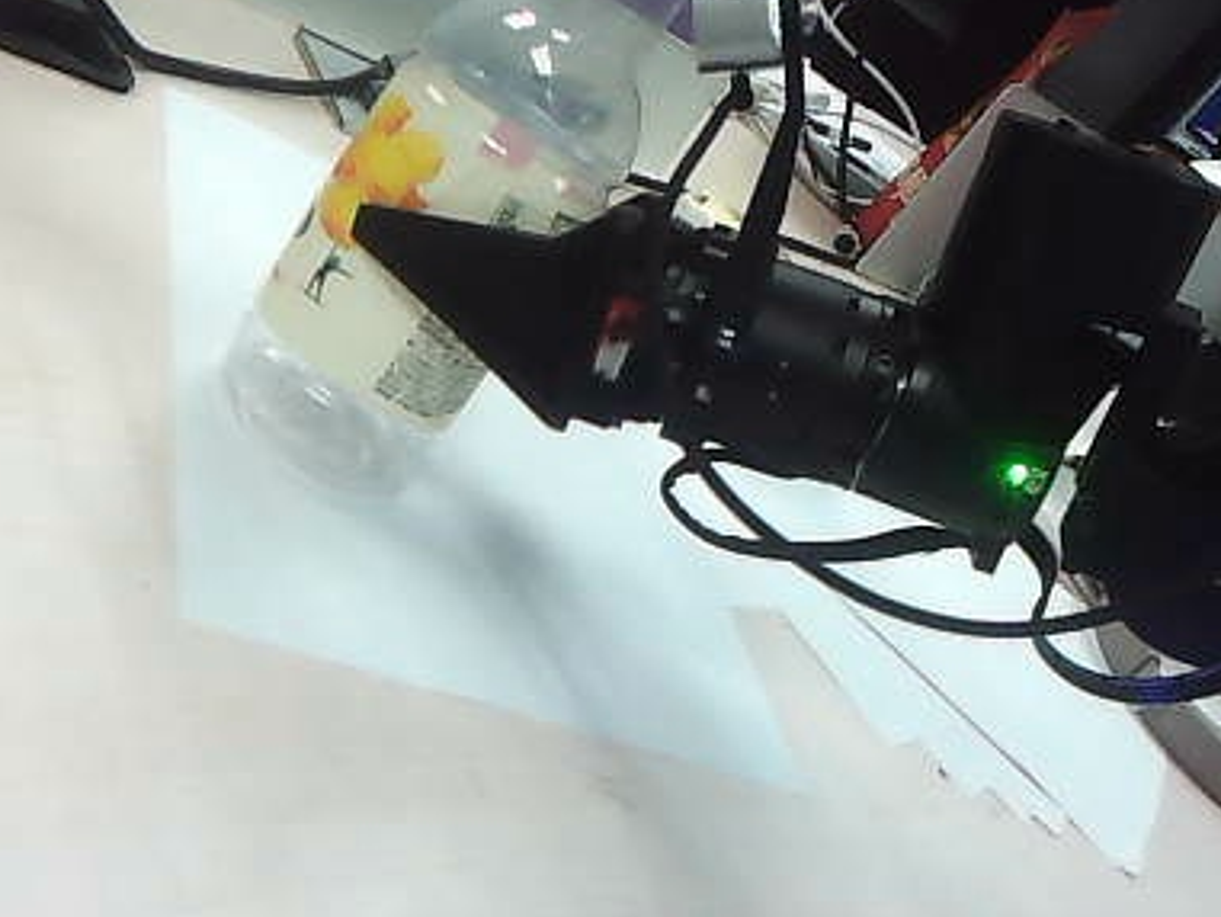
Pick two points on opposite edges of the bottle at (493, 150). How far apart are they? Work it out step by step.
Real size ≈ 6.3 cm
Edges: (394, 81), (589, 217)
Apparent size = √((589 − 394)² + (217 − 81)²) = 238 px
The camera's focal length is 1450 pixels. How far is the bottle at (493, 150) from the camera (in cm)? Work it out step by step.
Distance = focal length × real size ÷ apparent size = 1450 × 6.3 ÷ 238 = 38.4 cm
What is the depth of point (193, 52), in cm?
62.2
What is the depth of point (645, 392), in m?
0.382
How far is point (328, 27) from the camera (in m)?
0.733
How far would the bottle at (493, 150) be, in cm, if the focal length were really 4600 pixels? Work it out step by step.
Distance = focal length × real size ÷ apparent size = 4600 × 6.3 ÷ 238 = 121.8 cm
